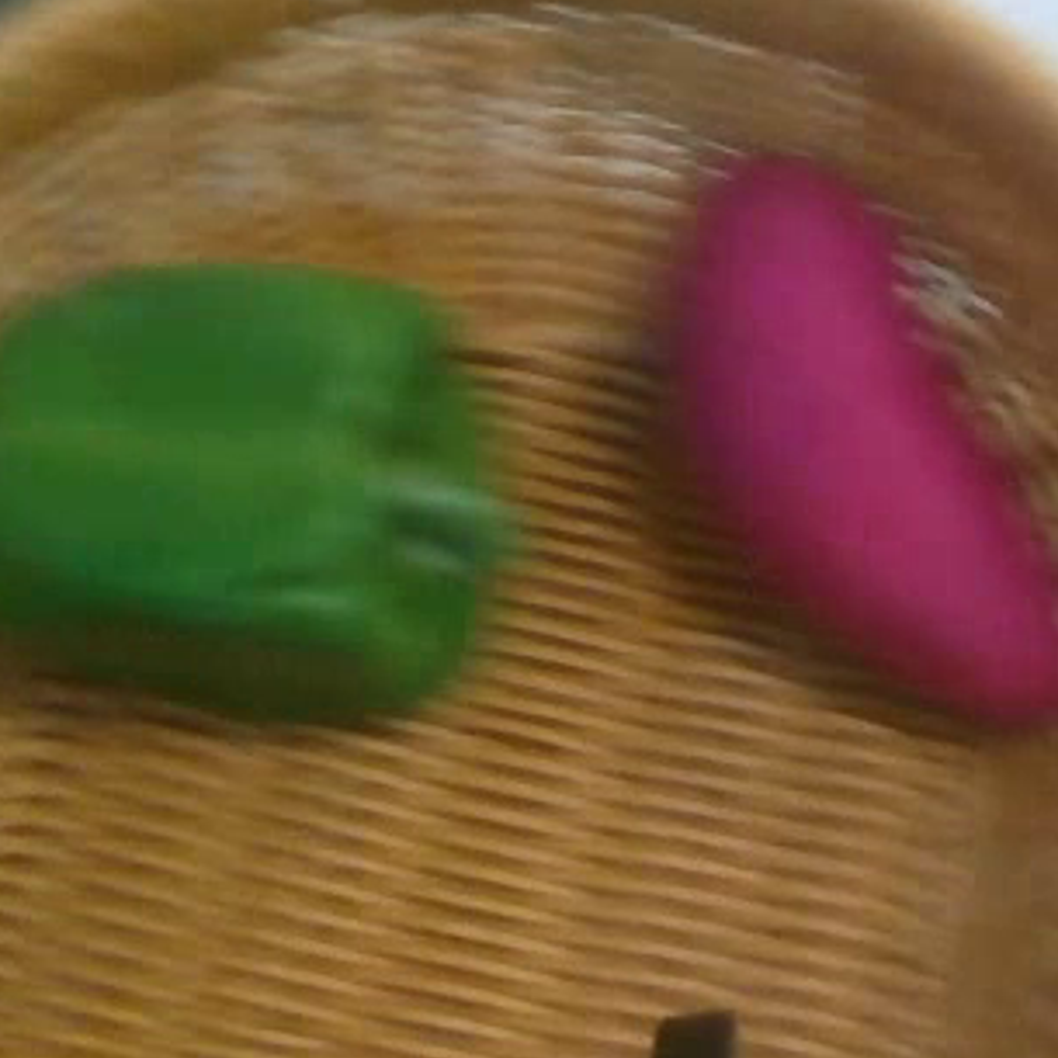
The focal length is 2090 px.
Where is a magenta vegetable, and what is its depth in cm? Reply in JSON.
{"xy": [834, 449], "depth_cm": 33.1}
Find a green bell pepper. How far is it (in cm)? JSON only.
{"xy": [209, 490], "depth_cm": 31.1}
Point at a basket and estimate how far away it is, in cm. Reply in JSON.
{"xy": [296, 1000], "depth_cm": 34.8}
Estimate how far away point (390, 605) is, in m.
0.33
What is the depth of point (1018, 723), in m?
0.34
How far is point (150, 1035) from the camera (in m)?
0.35
